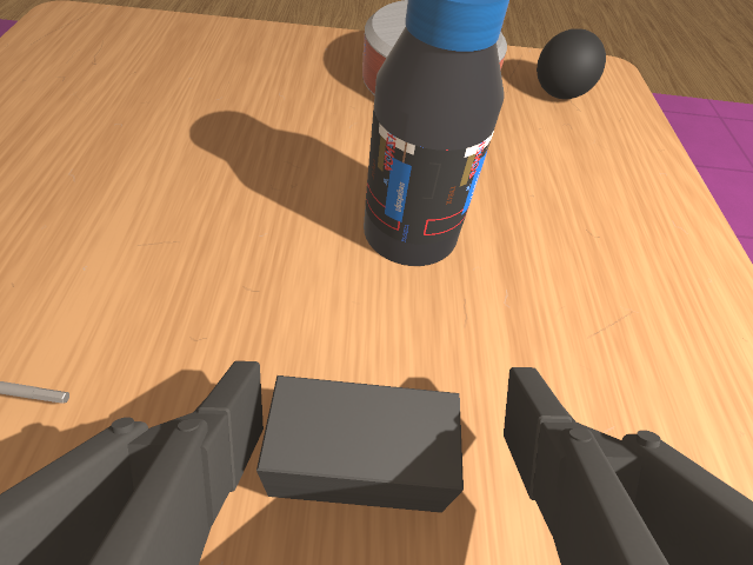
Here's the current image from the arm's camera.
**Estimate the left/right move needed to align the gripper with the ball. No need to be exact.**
right: 0.11m

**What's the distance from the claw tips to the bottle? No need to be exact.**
0.09m

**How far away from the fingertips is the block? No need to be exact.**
0.02m

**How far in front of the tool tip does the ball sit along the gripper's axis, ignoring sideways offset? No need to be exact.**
0.17m

